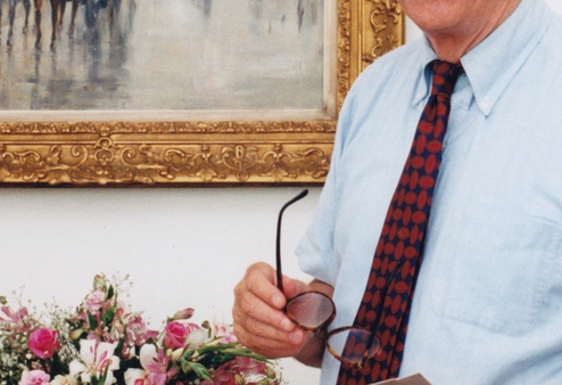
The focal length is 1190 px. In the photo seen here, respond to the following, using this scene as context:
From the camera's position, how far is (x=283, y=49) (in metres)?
2.59

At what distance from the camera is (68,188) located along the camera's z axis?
2.54m

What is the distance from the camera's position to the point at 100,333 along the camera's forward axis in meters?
2.14

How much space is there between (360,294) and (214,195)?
3.00 feet

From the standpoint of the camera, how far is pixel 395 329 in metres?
1.62

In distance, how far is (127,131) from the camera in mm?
2531

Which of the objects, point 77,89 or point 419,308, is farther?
point 77,89

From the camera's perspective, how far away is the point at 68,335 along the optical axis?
2150 millimetres

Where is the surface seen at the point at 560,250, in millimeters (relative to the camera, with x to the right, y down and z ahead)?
(346, 71, 1544)

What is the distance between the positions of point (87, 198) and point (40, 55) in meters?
0.33

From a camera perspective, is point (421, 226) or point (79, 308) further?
point (79, 308)

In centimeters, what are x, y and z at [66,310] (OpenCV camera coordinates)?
(-45, 25, 248)

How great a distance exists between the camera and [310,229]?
196cm

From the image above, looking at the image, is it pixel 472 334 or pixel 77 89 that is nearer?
pixel 472 334

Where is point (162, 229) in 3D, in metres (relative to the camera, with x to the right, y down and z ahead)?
(-0.26, 0.08, 2.59)

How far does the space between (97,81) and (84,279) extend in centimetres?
43

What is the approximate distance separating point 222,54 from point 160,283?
514 millimetres

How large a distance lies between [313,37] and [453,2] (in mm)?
958

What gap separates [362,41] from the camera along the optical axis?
2584 mm

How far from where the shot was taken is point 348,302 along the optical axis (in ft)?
5.76

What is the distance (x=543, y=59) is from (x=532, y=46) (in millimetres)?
28
